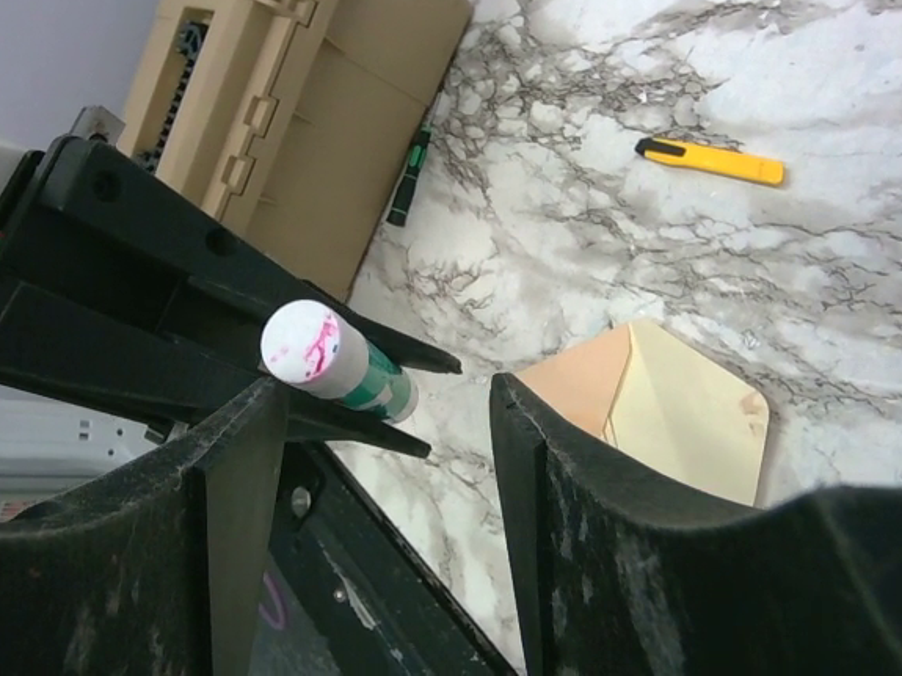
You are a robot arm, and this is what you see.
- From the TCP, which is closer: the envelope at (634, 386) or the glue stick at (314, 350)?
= glue stick
